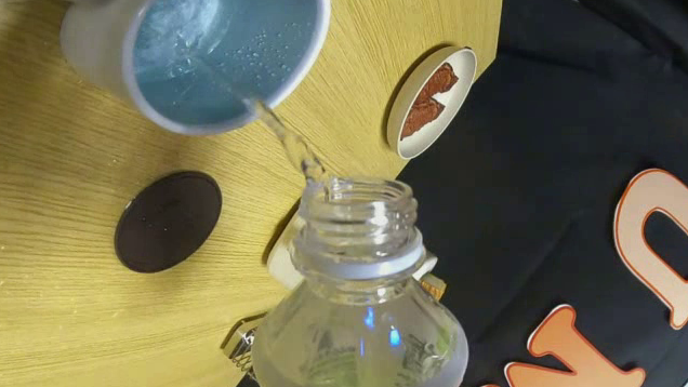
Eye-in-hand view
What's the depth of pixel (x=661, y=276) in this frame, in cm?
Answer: 48.4 centimeters.
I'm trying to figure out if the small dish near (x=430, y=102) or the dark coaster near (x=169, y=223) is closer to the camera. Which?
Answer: The dark coaster.
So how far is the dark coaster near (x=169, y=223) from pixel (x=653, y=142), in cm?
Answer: 89.9 centimeters.
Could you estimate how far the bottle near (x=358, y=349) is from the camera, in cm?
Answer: 7.6 centimeters.
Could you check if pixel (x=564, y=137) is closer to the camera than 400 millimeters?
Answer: Nope.
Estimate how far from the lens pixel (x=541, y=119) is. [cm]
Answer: 65.0 centimeters.
